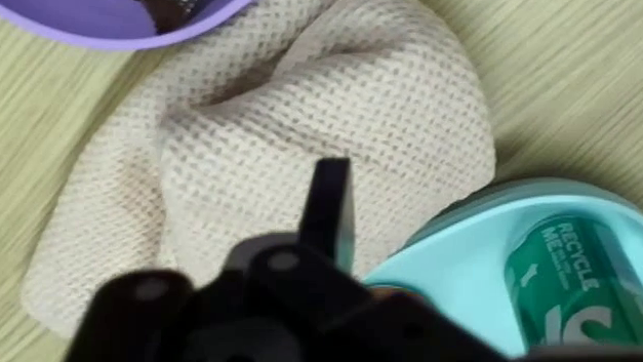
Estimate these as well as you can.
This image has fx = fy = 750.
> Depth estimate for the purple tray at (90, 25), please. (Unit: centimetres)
It's 26.8 cm away.
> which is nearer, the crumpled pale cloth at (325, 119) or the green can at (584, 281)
The crumpled pale cloth.
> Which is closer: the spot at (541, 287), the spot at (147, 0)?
The spot at (147, 0), I think.
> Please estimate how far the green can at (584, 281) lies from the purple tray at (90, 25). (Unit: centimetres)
Looks like 21.2 cm.
